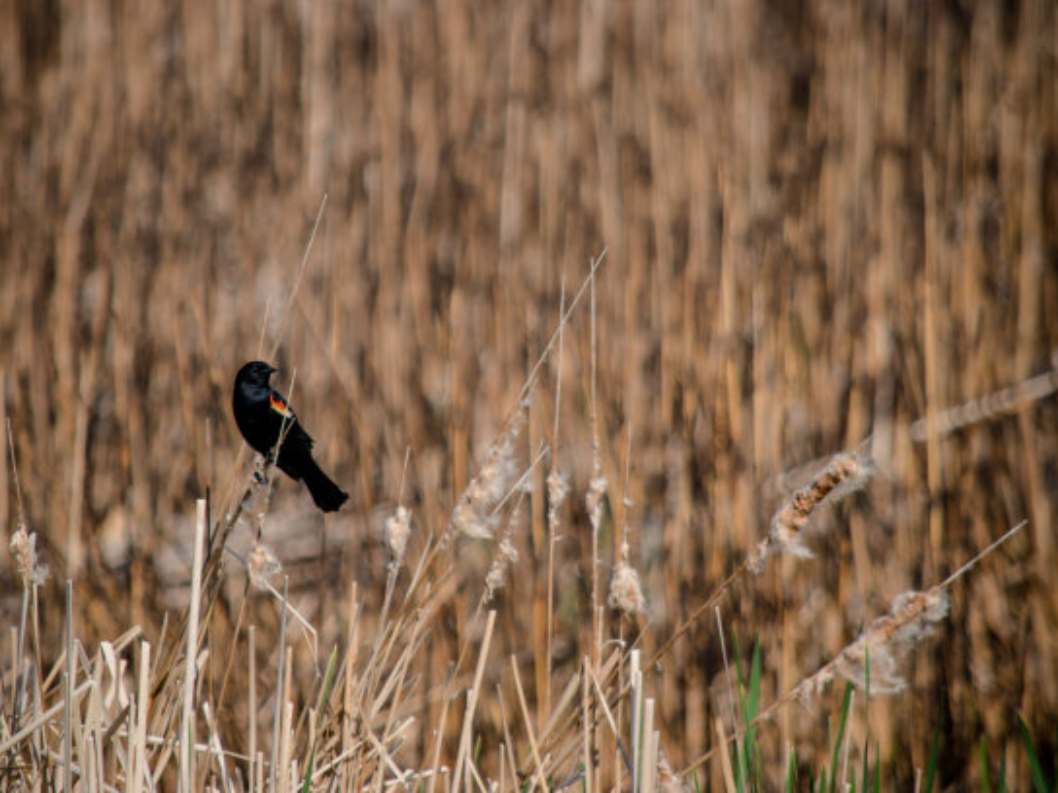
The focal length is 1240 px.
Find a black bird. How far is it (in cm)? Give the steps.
Location: (275, 426)
Endpoints: (238, 372), (333, 510)
Span in pixels = √((333 - 238)² + (510 - 372)²) = 168 px
Actual span ≈ 20.0 cm
Depth = focal length × actual span / span in pixels = 1240 × 20.0 / 168 = 147.6 cm
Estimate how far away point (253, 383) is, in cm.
147.7
